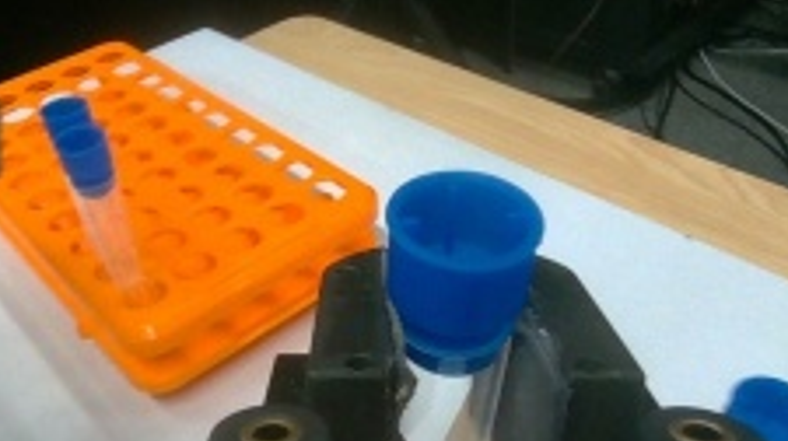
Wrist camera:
1. A curtain drawn across the picture starting from the right side would cover which first, the blue-capped test tube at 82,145 or the blue cap at 464,215?
The blue cap.
2. If this camera image were flipped horizontally twice, which side of the blue-capped test tube would the blue cap at 464,215 be on: left or right?
Right.
3. Of the blue-capped test tube and the blue cap at 464,215, is the blue-capped test tube the one that isn't nearer the camera?
Yes.
4. In a re-render with exponential distance fog, which would show stronger contrast, the blue cap at 464,215 or the blue-capped test tube?
The blue cap.
